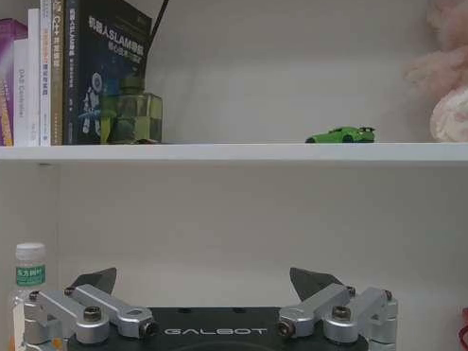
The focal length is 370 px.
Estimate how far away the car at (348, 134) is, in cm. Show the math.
Physical size: about 6.9 cm
Opposite edges: (313, 135), (373, 134)
Size in the image = sqrt((373 - 313)^2 + (135 - 134)^2) = 60 px
Depth = focal length * physical size / size in the image = 370 * 6.9 / 60 = 42.5 cm
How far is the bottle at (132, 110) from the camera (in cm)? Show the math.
Physical size: about 9.8 cm
Opposite edges: (100, 110), (162, 110)
Size in the image = 162 - 100 = 62 px
Depth = focal length * physical size / size in the image = 370 * 9.8 / 62 = 58.5 cm
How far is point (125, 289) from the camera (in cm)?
72.2
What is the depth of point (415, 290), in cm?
58.6
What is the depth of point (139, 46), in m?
0.669
